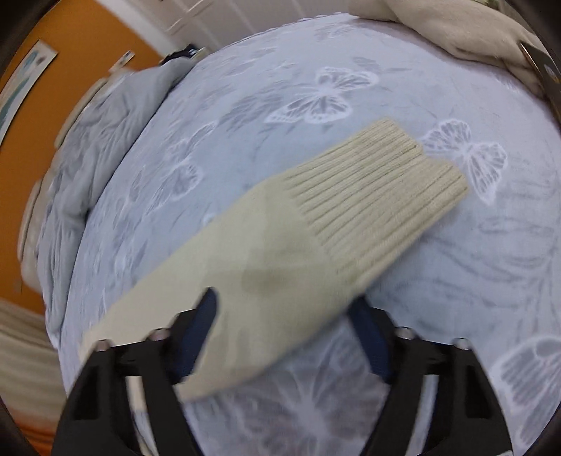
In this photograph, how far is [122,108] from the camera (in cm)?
71.3

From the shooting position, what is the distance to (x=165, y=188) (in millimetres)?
281

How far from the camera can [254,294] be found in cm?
14.6

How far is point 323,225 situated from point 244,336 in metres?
0.094

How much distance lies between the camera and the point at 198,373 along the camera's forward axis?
0.145 m

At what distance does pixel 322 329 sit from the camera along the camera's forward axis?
0.121m

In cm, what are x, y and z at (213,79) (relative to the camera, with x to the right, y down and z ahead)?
(-17.1, -38.8, 41.7)

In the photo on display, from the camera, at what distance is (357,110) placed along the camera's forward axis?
16.6 cm

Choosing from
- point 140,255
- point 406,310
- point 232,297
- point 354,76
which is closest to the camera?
point 406,310

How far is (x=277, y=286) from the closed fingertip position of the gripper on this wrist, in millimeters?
12

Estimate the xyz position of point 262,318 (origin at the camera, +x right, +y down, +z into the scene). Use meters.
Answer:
(-0.013, 0.055, 0.138)

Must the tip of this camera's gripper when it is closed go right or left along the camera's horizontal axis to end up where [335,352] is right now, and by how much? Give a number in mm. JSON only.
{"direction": "right", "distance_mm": 30}

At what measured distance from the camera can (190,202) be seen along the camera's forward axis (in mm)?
231

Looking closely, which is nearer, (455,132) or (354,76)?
(455,132)

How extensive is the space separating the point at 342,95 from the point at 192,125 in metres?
0.270

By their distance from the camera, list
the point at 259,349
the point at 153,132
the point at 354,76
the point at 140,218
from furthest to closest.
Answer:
the point at 153,132 → the point at 140,218 → the point at 354,76 → the point at 259,349

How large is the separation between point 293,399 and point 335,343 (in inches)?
1.86

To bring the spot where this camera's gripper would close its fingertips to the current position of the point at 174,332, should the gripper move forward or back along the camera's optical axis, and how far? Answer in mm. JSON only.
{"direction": "back", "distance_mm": 54}

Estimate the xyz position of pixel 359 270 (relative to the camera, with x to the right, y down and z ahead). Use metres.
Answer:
(0.044, 0.020, 0.118)

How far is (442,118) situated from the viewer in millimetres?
124

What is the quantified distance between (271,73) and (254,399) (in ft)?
1.319

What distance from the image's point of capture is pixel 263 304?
141 millimetres

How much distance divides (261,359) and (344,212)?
0.366ft

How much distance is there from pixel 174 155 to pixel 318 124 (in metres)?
0.255

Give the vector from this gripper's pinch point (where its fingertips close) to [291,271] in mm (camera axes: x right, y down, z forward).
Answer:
(5, -14, 9)

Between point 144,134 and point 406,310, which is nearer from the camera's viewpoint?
point 406,310

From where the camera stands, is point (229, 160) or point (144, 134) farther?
point (144, 134)
